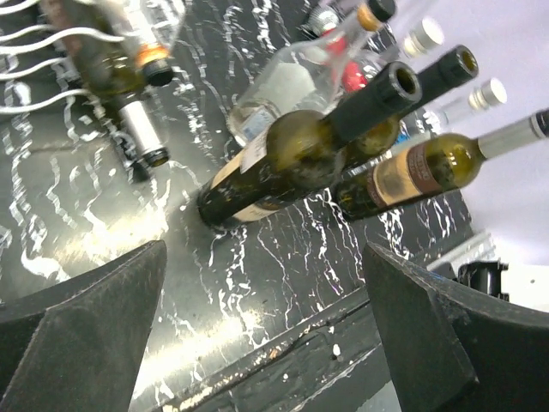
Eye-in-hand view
The dark bottle at (456,68) sits 22 centimeters from the gripper's fingertips.
To reach the wine bottle at (300,77), the hand has to go right.
In the photo, the label at (401,178) is found to the right of the gripper.
